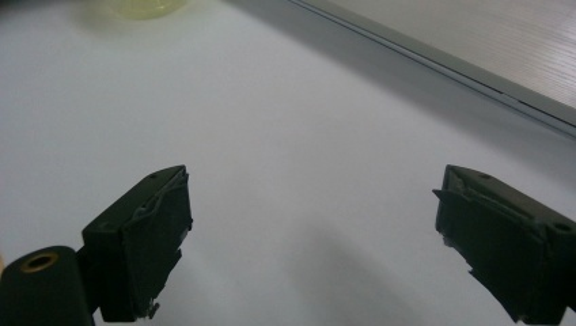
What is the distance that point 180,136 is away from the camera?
7.39 inches

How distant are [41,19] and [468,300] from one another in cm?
39.2

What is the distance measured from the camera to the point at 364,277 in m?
0.134

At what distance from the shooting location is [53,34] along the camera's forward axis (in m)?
0.258

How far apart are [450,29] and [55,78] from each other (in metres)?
0.300

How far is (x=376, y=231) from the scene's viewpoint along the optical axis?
14.6 centimetres

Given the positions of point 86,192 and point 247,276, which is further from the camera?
point 86,192

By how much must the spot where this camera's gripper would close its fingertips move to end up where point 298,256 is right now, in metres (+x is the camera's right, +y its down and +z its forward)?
(-0.004, 0.038, 0.029)

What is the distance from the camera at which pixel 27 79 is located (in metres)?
0.226

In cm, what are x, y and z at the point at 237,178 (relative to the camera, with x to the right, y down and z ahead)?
(-2.9, 0.9, 16.8)

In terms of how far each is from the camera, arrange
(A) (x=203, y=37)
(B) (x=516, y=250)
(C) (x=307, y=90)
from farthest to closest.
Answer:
(A) (x=203, y=37) → (C) (x=307, y=90) → (B) (x=516, y=250)

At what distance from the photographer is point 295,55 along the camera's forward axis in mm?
229

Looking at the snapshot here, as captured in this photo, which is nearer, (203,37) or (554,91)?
(554,91)

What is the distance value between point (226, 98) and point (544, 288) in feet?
0.614

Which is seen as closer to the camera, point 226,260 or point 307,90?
point 226,260

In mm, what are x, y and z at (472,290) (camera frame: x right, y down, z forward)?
(81, 56, 129)

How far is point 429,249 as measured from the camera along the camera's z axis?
5.51 inches

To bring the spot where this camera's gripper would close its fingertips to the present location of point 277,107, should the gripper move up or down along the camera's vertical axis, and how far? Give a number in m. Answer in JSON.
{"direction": "up", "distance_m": 0.043}

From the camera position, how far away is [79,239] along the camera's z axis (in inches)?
5.96

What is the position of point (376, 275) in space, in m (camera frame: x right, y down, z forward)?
(0.041, 0.051, 0.134)

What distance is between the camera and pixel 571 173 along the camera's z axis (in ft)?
0.523

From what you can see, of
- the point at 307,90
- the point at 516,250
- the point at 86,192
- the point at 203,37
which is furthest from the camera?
the point at 203,37

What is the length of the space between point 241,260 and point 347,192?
65mm

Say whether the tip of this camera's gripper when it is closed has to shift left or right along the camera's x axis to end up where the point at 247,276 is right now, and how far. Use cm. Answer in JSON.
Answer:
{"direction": "left", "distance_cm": 2.7}

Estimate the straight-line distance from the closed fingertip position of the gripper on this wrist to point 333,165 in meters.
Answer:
0.060

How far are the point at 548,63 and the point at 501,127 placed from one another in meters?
0.056

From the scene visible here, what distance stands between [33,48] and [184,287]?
9.99 inches
